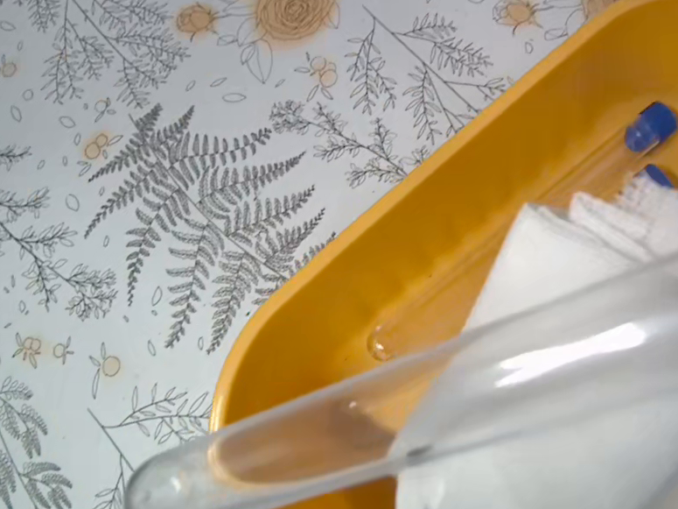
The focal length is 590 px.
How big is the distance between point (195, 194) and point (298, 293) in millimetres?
119

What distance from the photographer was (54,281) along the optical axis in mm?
311

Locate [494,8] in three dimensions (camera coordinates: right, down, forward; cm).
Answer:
(8.1, -11.7, 28.4)

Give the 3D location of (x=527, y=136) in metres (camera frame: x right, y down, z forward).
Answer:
(0.077, -0.044, 0.224)

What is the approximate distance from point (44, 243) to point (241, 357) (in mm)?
164

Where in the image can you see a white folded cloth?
[589, 453]

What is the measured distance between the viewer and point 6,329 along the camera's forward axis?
12.23 inches

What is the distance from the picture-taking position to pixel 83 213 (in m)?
0.317

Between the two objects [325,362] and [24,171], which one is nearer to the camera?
[325,362]

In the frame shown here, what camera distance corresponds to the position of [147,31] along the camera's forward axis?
340mm

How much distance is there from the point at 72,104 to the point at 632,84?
28.5 cm

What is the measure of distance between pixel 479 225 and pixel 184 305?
5.47 inches

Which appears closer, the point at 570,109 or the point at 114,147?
the point at 570,109

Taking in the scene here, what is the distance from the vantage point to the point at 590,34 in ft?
0.658

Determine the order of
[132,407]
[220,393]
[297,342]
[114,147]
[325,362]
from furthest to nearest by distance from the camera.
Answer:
[114,147] → [132,407] → [325,362] → [297,342] → [220,393]

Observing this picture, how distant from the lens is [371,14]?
0.997 ft

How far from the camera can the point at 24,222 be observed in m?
0.325

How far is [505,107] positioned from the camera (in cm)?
20.2
